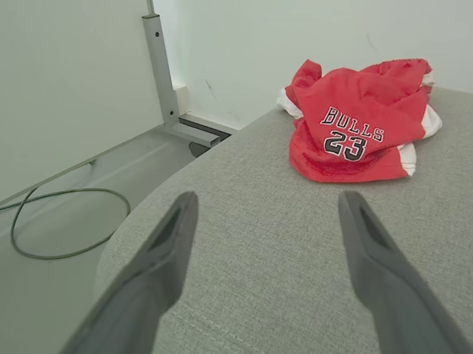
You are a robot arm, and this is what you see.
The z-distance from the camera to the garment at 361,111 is 35cm.
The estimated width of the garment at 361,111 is 16cm.
